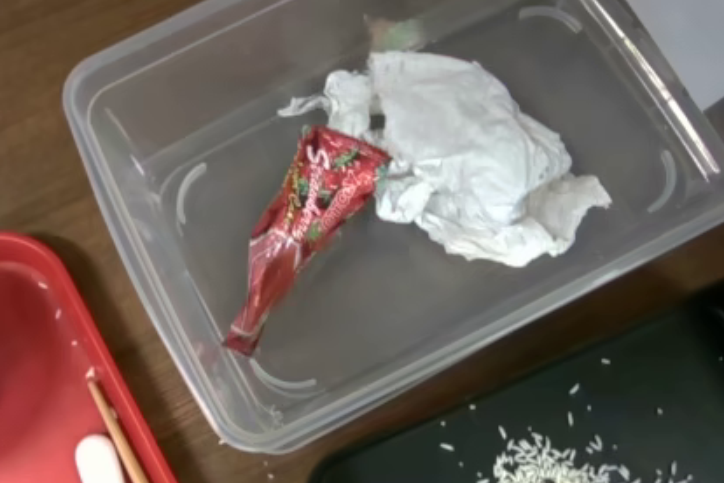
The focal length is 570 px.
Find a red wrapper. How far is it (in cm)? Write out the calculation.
Location: (327, 189)
Edges: (242, 352), (350, 138)
Apparent span = sqrt((350 - 242)**2 + (352 - 138)**2) = 240 px
Physical span ~ 13.2 cm
Depth = focal length * physical span / apparent span = 570 * 13.2 / 240 = 31.4 cm
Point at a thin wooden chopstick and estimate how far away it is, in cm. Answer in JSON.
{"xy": [137, 476], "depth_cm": 30.5}
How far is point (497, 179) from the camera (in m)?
0.270
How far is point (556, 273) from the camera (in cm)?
32.2
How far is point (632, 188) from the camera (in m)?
0.330
